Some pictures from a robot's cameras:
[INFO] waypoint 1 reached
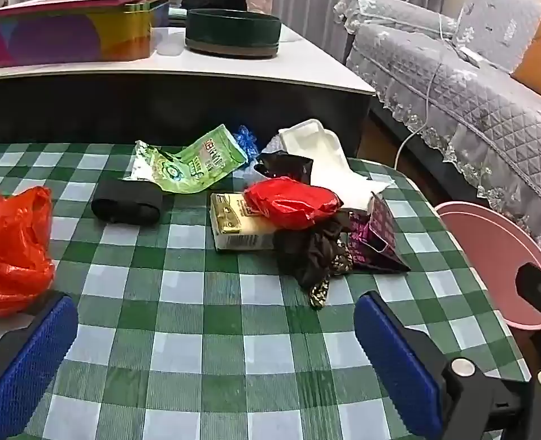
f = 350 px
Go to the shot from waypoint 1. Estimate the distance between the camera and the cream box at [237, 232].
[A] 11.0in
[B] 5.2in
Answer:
A
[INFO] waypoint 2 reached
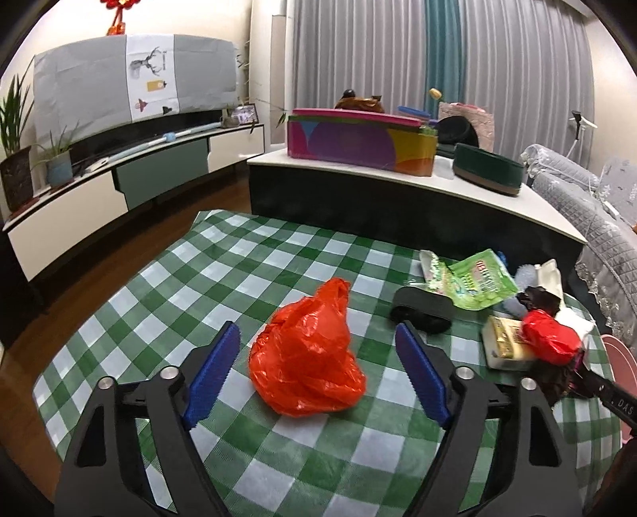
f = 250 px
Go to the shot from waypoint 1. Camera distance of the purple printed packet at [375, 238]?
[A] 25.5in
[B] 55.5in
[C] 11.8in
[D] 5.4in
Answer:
C
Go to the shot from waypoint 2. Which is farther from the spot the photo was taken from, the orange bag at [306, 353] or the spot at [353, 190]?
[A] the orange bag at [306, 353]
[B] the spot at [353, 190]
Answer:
B
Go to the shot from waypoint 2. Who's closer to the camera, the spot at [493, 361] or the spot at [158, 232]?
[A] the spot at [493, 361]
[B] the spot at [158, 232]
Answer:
A
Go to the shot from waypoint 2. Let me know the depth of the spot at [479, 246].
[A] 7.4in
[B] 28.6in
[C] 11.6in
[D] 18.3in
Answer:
C
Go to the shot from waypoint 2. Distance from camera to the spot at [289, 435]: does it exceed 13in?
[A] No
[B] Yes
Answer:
A
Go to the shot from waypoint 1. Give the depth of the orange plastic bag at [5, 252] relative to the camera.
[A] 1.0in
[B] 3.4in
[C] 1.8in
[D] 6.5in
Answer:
D
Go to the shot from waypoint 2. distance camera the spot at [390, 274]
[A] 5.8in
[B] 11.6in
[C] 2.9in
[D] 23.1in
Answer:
B
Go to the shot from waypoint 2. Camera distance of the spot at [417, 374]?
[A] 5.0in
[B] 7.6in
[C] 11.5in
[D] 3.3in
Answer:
D
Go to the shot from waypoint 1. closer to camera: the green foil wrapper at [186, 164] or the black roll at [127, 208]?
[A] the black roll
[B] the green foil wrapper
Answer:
A
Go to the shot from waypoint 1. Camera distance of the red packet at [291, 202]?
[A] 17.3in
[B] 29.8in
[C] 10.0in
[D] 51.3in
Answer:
C
